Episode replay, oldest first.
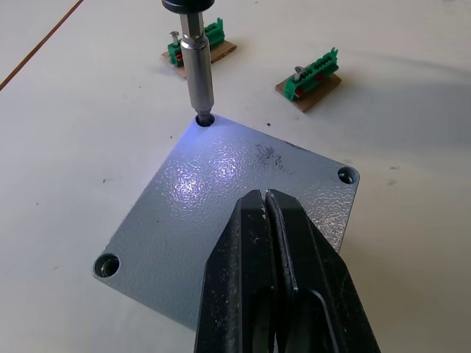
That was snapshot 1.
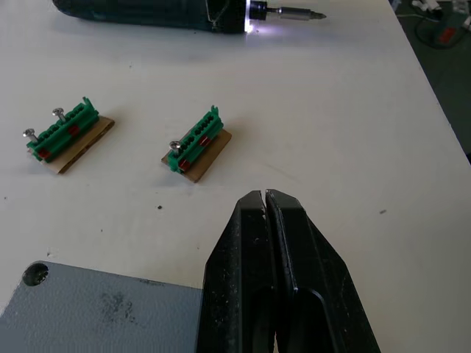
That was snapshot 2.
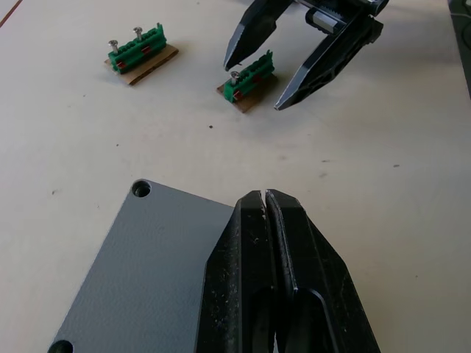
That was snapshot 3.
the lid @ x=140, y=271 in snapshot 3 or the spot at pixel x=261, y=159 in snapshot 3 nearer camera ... lid @ x=140, y=271 in snapshot 3
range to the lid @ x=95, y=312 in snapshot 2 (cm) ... 9.3
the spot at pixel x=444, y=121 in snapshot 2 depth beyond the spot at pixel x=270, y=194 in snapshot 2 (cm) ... 12.1
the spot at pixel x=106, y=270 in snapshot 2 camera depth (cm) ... 15.2
